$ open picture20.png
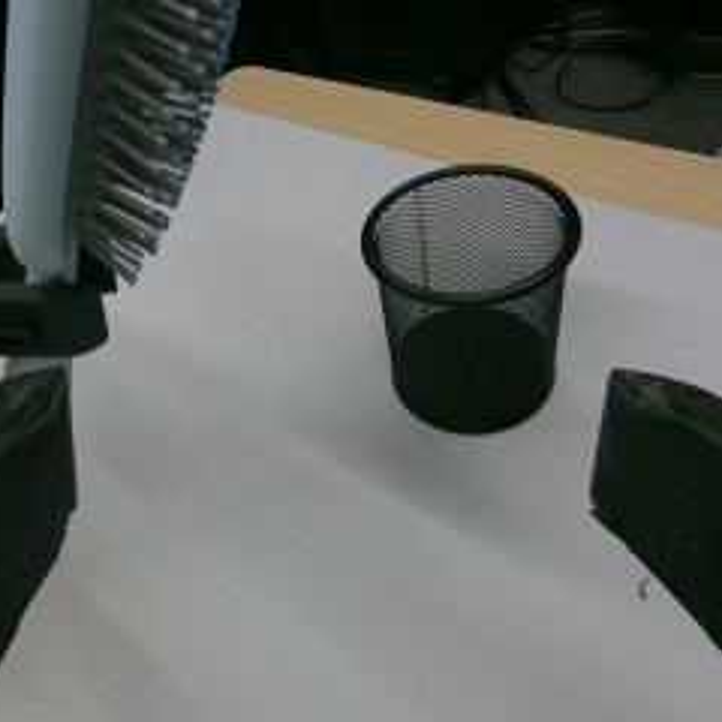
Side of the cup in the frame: right.
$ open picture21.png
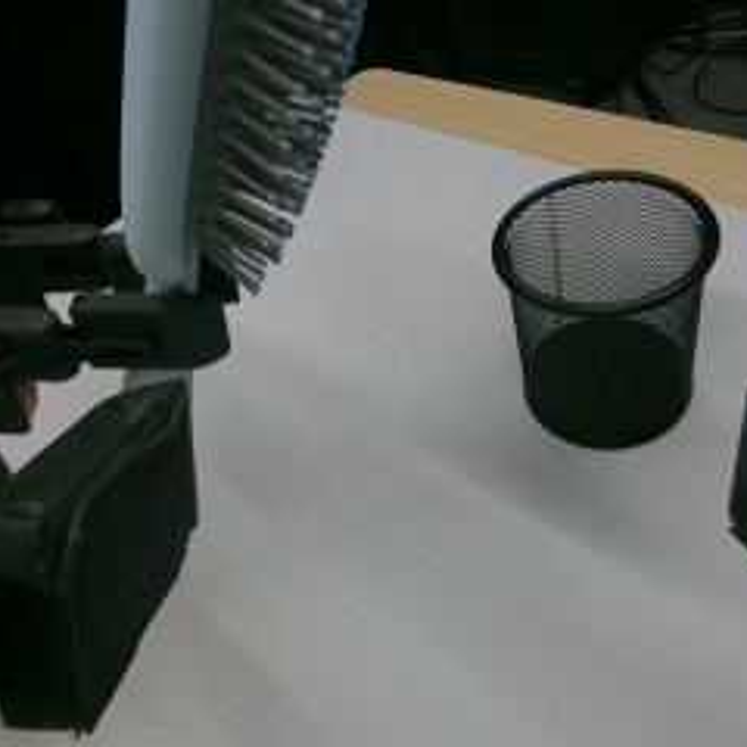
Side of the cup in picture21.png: right.
